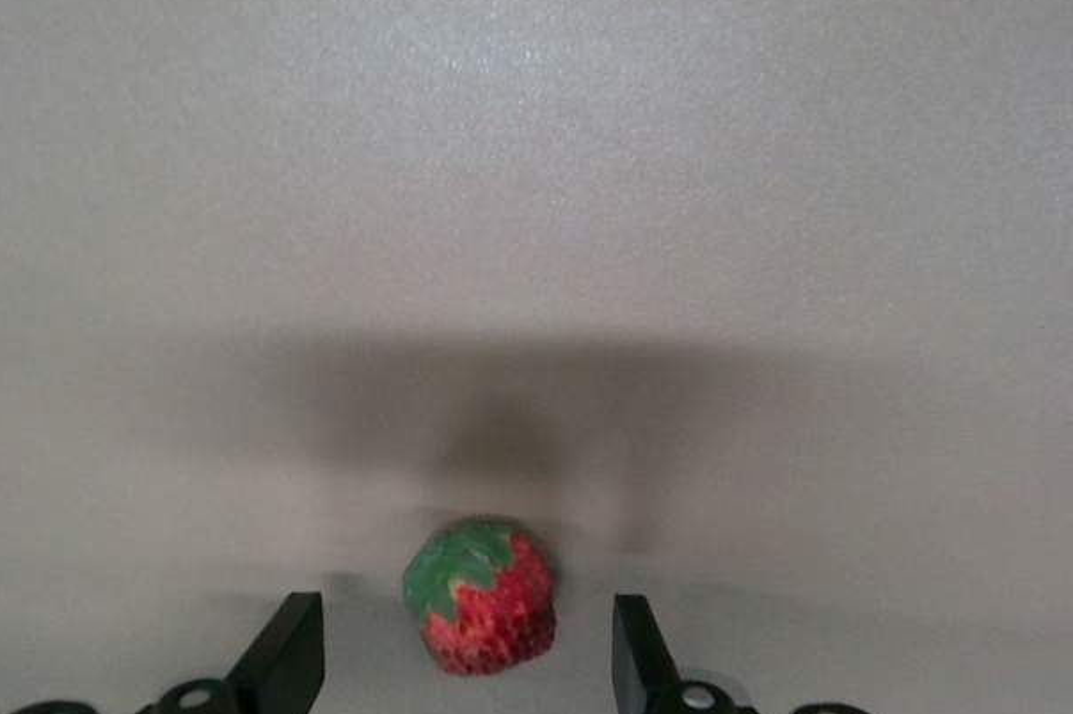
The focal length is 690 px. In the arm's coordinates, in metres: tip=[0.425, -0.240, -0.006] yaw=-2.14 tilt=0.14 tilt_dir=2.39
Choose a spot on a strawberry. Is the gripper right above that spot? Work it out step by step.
Strawberry: at (478, 579)
Where the gripper would land: (466, 624)
Offset right in the picture ≈ 0.005 m
Offset up in the picture ≈ 0.023 m
Picture right, in the arm's axes = (cos(yaw), sin(yaw)) = (cos(-2.14), sin(-2.14)) = (-0.539, -0.842)
Picture up, in the arm's axes = (-sin(yaw), cos(yaw)) = (0.842, -0.539)
Move = offset right × picture right + offset up × picture up = 0.005 × (-0.539, -0.842) + 0.023 × (0.842, -0.539) = (0.017, -0.017) m
Target = tip + move = (0.425, -0.240) + (0.017, -0.017) = (0.442, -0.257) m
Distance to move = √(0.017² + (-0.017)²) = 0.024 m
Lined up (within 0.02 m)? 0.024 ≥ 0.02, so no
